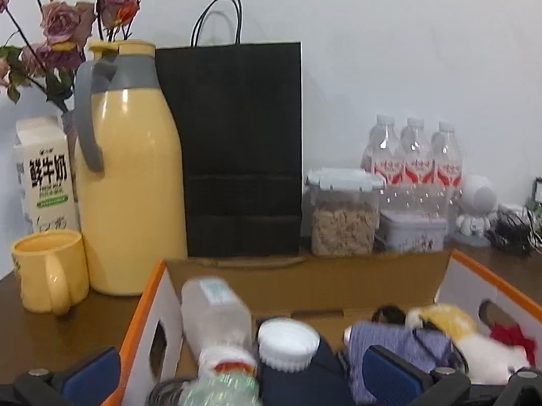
how far away is the box near 42,152 from the camera in this shot
Use centimeters.
Answer:
Roughly 47.9 cm.
Which lies at a shorter distance from the camera: the yellow mug near 48,260 or the white cap near 288,343?
Answer:
The white cap.
Can you estimate how wide the white cap near 288,343 actually is? Use centimeters.
Answer:
Roughly 3.9 cm.
